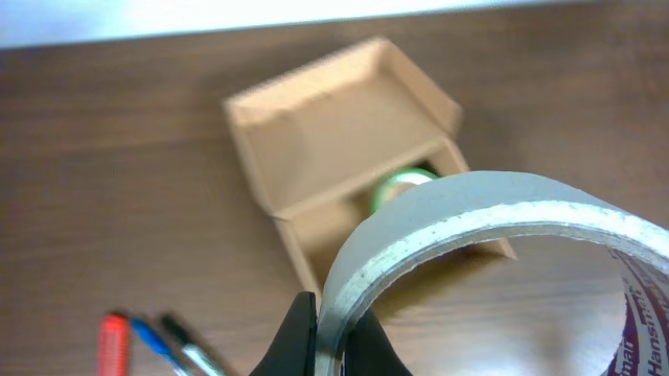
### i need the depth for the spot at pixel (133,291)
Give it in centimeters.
roughly 40.5 cm

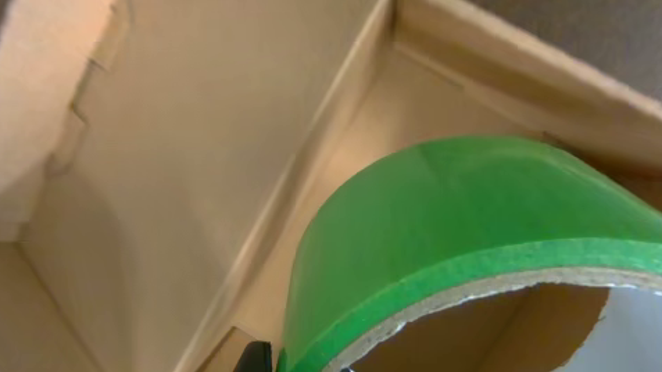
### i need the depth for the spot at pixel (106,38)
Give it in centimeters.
roughly 20.3 cm

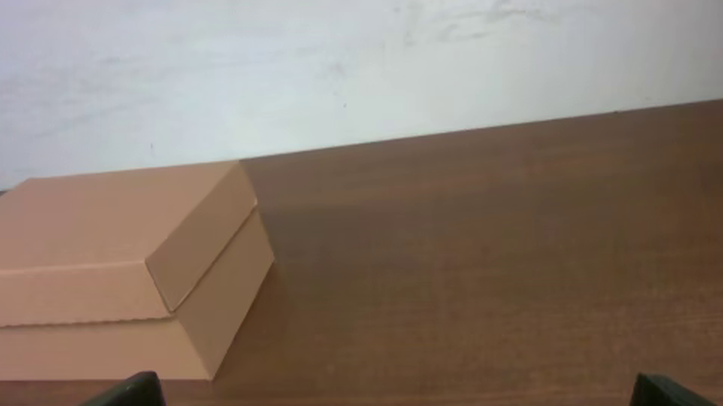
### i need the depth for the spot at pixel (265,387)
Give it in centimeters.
roughly 31.8 cm

